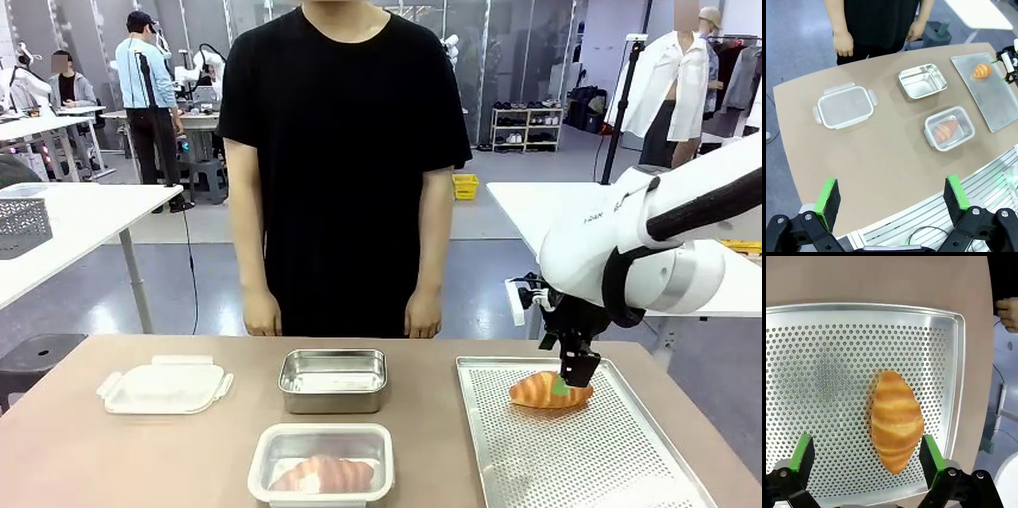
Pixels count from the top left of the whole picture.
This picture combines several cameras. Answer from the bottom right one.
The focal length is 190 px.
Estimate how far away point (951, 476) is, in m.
0.08
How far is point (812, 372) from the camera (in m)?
0.22
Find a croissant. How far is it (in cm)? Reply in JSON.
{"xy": [895, 420], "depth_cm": 20.9}
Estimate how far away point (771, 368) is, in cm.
21.0
